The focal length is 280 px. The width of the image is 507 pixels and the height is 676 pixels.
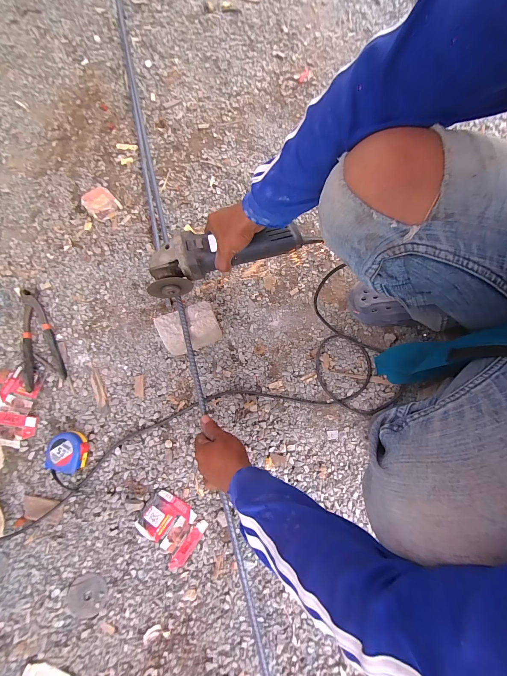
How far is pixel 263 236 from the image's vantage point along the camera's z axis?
1.514 feet

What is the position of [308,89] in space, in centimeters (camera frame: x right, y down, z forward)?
(14.4, -64.7, 72.4)

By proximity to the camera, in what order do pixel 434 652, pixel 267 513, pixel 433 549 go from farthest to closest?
pixel 267 513, pixel 433 549, pixel 434 652

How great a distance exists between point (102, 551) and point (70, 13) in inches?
52.34

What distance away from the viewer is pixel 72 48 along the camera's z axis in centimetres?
75.0

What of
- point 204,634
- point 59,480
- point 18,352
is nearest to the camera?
point 204,634

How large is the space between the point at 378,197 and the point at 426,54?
0.10 meters

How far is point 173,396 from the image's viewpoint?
0.56 m

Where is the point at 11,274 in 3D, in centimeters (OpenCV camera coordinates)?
(-53.7, -14.2, 61.7)

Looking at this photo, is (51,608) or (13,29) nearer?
(51,608)

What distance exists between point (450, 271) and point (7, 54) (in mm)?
1193

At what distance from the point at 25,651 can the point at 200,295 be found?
0.69 meters

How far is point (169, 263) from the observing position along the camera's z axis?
453mm

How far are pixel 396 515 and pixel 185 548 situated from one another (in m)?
0.44

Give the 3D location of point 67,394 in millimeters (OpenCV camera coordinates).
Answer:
(-375, 113, 561)

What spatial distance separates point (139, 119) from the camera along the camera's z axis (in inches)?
27.97

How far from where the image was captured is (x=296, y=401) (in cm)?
55.6

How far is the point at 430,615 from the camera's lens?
157mm

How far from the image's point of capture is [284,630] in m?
0.47

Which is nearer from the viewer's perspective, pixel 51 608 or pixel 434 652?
pixel 434 652

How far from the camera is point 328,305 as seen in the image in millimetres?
597

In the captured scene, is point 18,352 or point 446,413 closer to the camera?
point 446,413

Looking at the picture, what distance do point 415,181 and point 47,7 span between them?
46.95 inches
